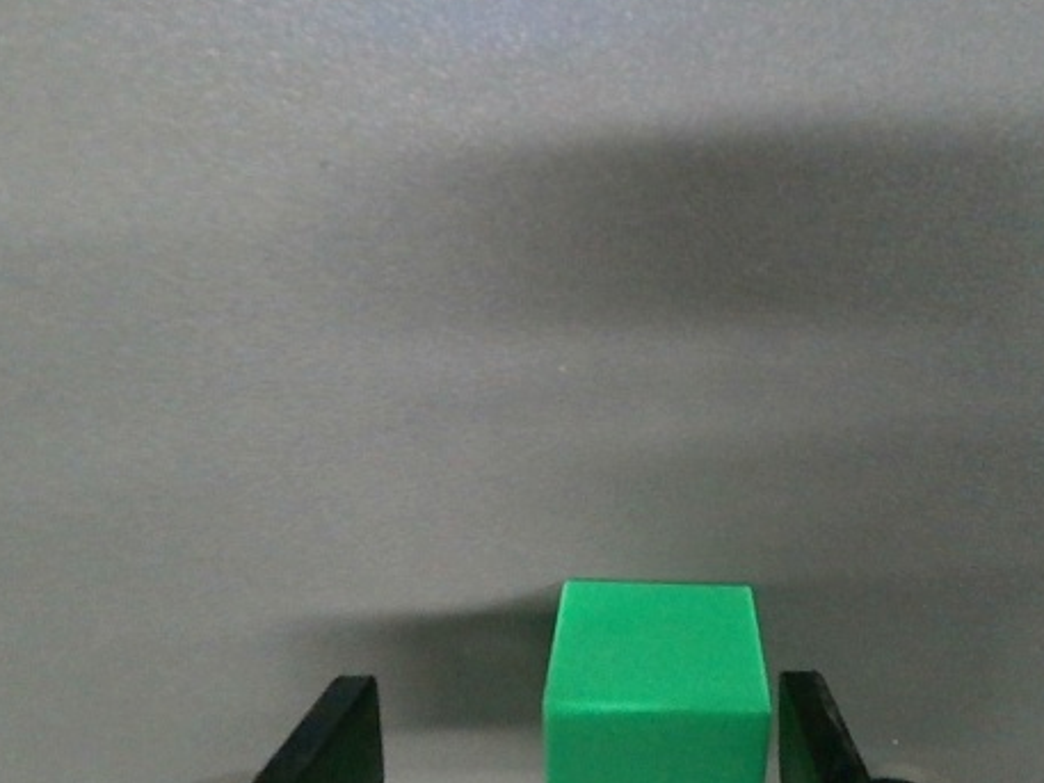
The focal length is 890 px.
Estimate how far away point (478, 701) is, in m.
0.168
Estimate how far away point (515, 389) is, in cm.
14.6
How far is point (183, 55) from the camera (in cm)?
12.9
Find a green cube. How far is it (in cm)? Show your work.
Pixel: (656, 724)
Opposite edges: (544, 724), (770, 731)
Span in the image = sqrt((770 - 544)^2 + (731 - 724)^2) = 226 px
Real span ≈ 3.3 cm
Distance from the camera = focal length * real span / span in the image = 890 * 3.3 / 226 = 13.0 cm
